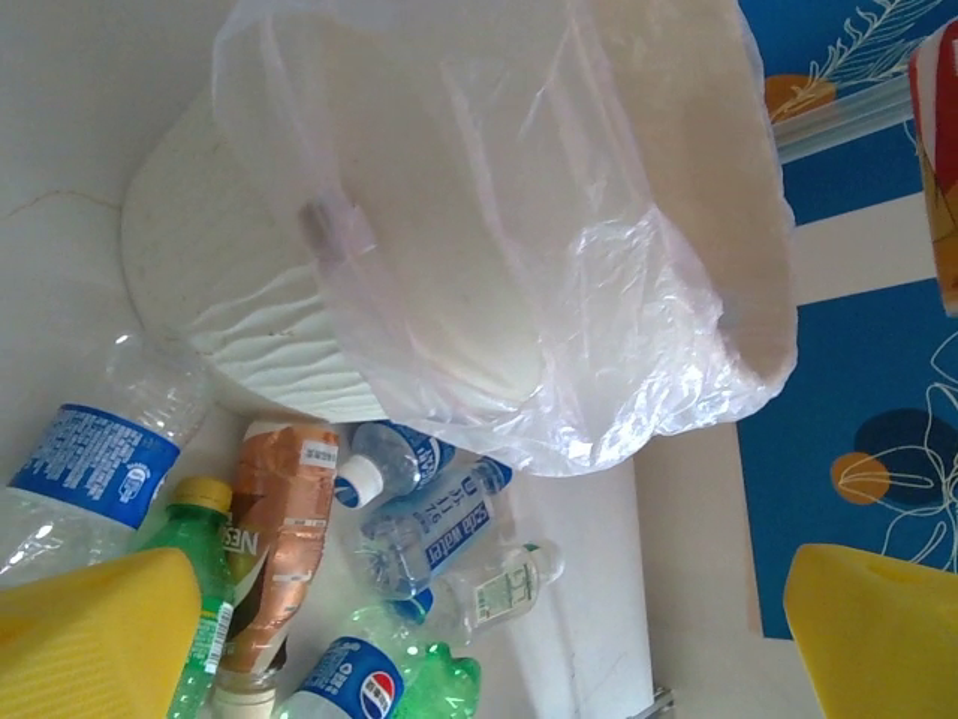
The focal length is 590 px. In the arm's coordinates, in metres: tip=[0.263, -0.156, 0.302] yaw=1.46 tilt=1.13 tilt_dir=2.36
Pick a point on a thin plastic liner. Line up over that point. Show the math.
Thin plastic liner: pixel (599, 330)
Where the gripper would land: (8, 575)
Error right in the image ≈ 0.063 m
Error up in the image ≈ 0.064 m
Image right, in the arm's axes = (cos(yaw), sin(yaw)) = (cos(1.46), sin(1.46)) = (0.111, 0.994)
Image up, in the arm's axes = (-sin(yaw), cos(yaw)) = (-0.994, 0.111)
Move = error right × image right + error up × image up = 0.063 × (0.111, 0.994) + 0.064 × (-0.994, 0.111) = (-0.057, 0.070) m
New position = tip + move = (0.263, -0.156) + (-0.057, 0.070) = (0.206, -0.086) m
Distance to move = √((-0.057)² + 0.070²) = 0.090 m
Lined up already (within 0.02 m)? 0.090 ≥ 0.02, so no
